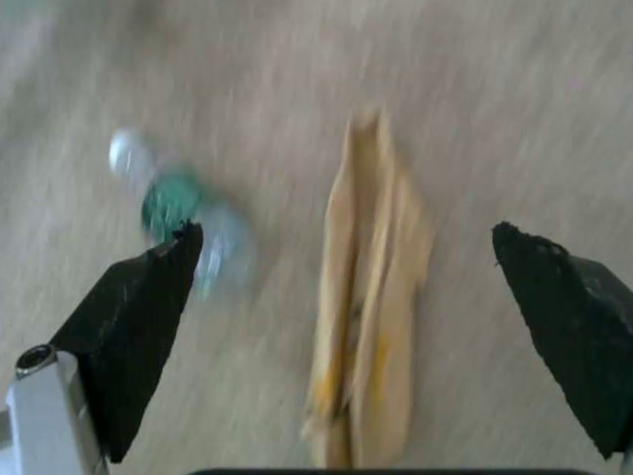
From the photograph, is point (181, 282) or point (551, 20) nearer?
point (181, 282)

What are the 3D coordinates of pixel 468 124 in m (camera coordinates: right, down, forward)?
(0.128, -0.071, 0.299)

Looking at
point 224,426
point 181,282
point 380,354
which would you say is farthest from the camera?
point 224,426

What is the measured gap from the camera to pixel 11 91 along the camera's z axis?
47.7 cm

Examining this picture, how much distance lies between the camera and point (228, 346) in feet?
1.053

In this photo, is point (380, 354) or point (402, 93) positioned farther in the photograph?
point (402, 93)

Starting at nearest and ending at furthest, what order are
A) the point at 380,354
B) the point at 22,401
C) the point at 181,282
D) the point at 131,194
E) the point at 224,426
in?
the point at 22,401 < the point at 181,282 < the point at 380,354 < the point at 224,426 < the point at 131,194

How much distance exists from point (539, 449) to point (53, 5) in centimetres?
66.1

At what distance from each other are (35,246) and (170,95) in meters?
0.204

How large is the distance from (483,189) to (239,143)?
227 millimetres

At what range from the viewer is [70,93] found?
0.443m

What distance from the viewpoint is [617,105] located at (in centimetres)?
27.1

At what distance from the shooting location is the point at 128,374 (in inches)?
3.24

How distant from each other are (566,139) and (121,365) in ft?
1.046

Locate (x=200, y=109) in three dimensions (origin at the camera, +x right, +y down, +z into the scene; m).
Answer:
(-0.123, -0.102, 0.380)

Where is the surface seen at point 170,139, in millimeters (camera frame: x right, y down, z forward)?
(-156, -79, 384)

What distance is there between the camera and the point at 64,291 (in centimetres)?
38.5

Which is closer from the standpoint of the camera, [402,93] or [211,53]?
[402,93]

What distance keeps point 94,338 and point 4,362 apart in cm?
43.7

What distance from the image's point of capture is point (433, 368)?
0.272 m

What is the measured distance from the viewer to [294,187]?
1.090ft

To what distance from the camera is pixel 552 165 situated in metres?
0.275

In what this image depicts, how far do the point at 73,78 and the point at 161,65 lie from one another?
0.435 ft
